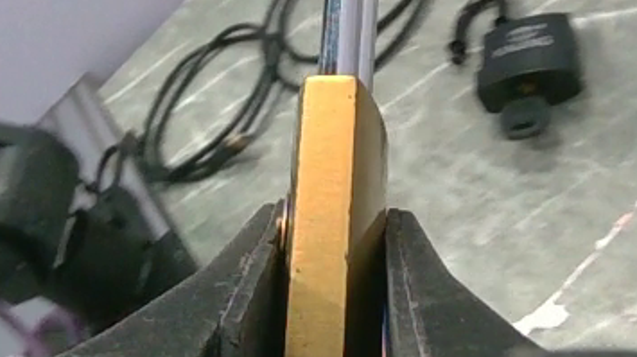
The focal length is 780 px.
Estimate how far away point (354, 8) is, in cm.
13.0
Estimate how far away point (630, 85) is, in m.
0.407
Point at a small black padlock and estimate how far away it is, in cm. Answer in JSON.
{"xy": [530, 52], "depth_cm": 41.9}
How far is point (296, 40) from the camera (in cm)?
60.1
